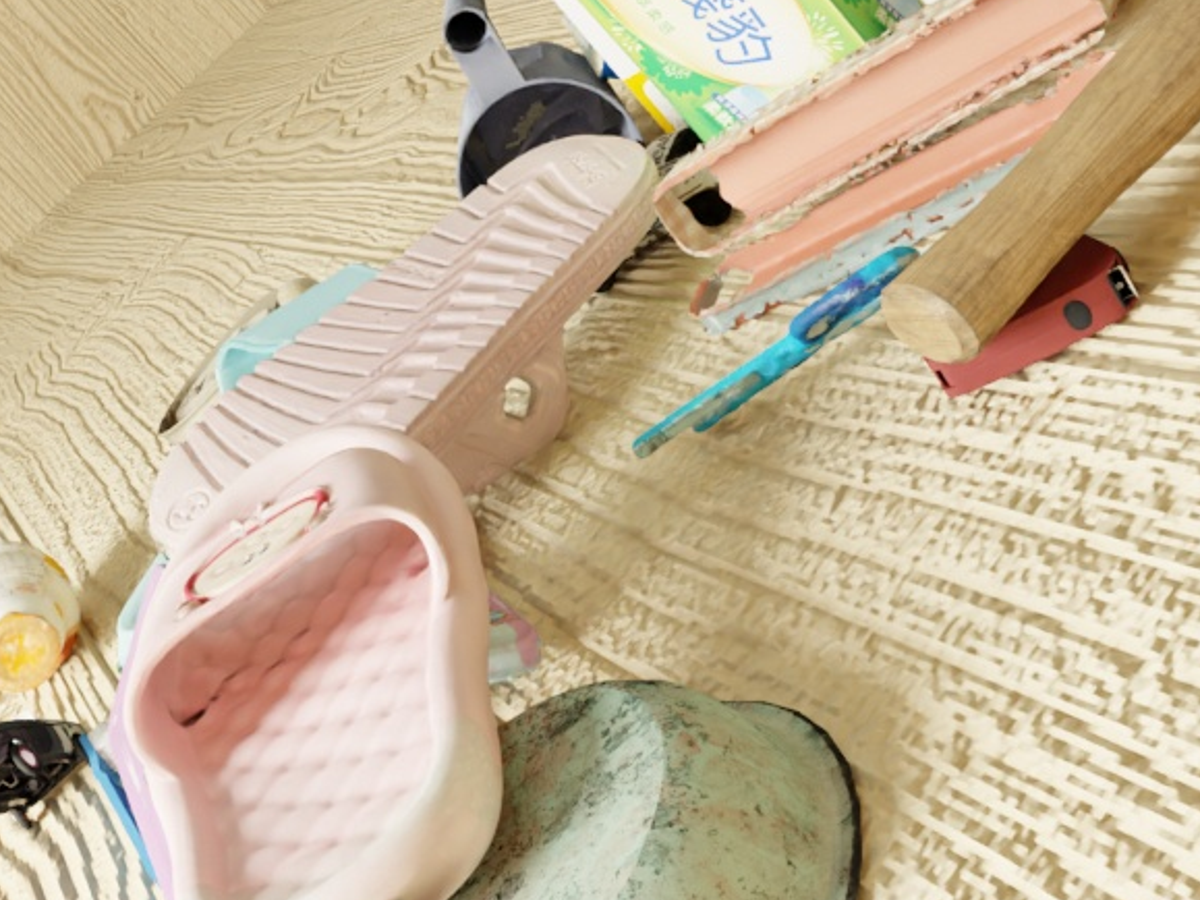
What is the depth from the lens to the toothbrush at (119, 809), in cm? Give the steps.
Opposite edges: (84, 734), (156, 878)
Real span across the line of sight: about 5.8 cm
Span in pixels = sqrt((156 - 84)^2 + (878 - 734)^2) = 161 px
Focal length: about 1900 px
Depth = focal length * real span / span in pixels = 1900 * 5.8 / 161 = 68.4 cm
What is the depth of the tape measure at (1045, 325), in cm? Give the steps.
Opposite edges: (947, 396), (1119, 253)
Real span across the line of sight: about 6.1 cm
Span in pixels = sqrt((1119 - 947)^2 + (396 - 253)^2) = 224 px
Depth = focal length * real span / span in pixels = 1900 * 6.1 / 224 = 51.7 cm
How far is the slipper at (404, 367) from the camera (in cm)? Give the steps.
Opposite edges: (162, 547), (651, 151)
Real span across the line of sight: about 23.1 cm
Span in pixels = sqrt((651 - 162)^2 + (547 - 151)^2) = 629 px
Depth = focal length * real span / span in pixels = 1900 * 23.1 / 629 = 69.8 cm
